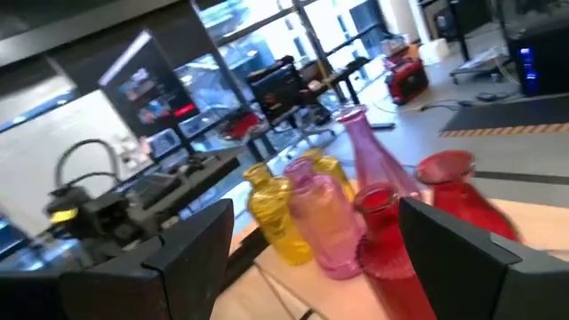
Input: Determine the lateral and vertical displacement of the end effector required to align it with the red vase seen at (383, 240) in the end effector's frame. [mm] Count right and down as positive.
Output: (47, 53)
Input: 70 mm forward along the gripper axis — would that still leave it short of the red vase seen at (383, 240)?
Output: no
